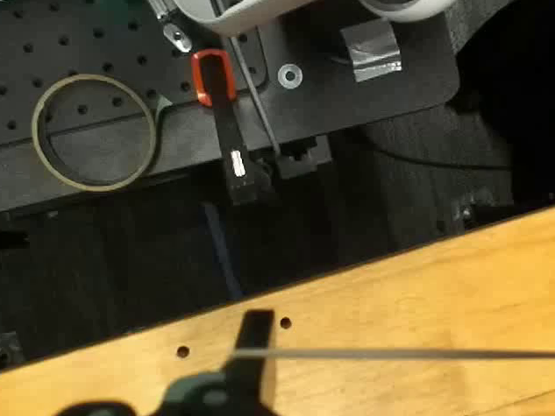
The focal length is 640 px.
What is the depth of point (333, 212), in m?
1.340
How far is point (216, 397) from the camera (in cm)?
11.3
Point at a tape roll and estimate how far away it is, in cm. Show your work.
Position in the image: (41, 144)
Edges: (32, 132), (156, 132)
Size in pixels = 156 - 32 = 124 px
True size: about 8.4 cm
Distance from the camera = focal length * true size / size in pixels = 640 * 8.4 / 124 = 43.4 cm
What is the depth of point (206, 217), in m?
1.299
